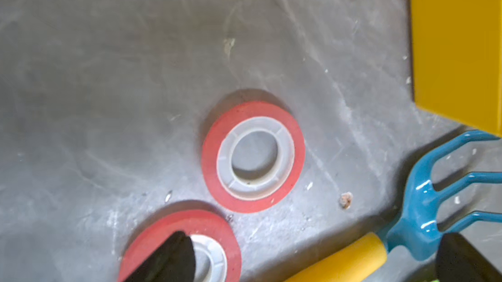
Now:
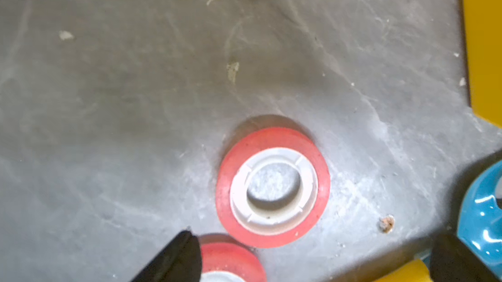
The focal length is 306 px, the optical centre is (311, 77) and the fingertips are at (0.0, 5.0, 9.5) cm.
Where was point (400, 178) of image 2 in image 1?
[359, 159]
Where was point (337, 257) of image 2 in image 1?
[303, 231]
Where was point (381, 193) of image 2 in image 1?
[343, 171]
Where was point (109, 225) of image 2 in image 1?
[90, 185]
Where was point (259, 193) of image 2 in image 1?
[240, 161]
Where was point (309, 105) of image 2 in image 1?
[290, 84]
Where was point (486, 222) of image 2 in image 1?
[424, 203]
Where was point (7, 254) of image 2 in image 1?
out of view
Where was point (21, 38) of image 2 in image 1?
out of view
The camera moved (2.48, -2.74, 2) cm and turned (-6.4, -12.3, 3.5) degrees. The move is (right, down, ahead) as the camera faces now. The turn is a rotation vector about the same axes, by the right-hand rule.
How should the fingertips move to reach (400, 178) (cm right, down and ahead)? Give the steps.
Same point in image 1: (359, 159)
Lens distortion: small
Corrected for the turn = (359, 159) rotated by (6.4, 12.3, -3.5) degrees = (432, 122)
Disparity in y = 122 - 178 = -56 px
Pixels from centre = 122 - 77 = 45 px
Depth = (focal length * move down - pixels from centre * move ahead) / disparity = (306 * (-2.74) - 45 * 2) / (-56) = (-838.44 - 90) / (-56) = -928.44 / (-56) = 16.6 cm
Right of the camera ~ 4.8 cm
Down from the camera ~ 5.2 cm
From the fingertips = (right, down, depth) - fingertips = (4.8, 5.2, 16.6) - (0.0, 5.0, 9.5) = (4.8, 0.2, 7.1) cm
Between the fingers? no
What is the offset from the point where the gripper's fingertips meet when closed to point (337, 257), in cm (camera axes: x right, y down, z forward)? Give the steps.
Same point in image 1: (303, 231)
Lens distortion: small
Corrected for the turn = (303, 231) rotated by (6.4, 12.3, -3.5) degrees = (376, 191)
Disparity in y = 191 - 257 = -66 px
Pixels from centre = 191 - 77 = 114 px
Depth = (focal length * move down - pixels from centre * move ahead) / disparity = (306 * (-2.74) - 114 * 2) / (-66) = (-838.44 - 228) / (-66) = -1066.44 / (-66) = 16.2 cm
Right of the camera ~ 1.4 cm
Down from the camera ~ 9.0 cm
From the fingertips = (right, down, depth) - fingertips = (1.4, 9.0, 16.2) - (0.0, 5.0, 9.5) = (1.4, 4.0, 6.7) cm
Between the fingers? no
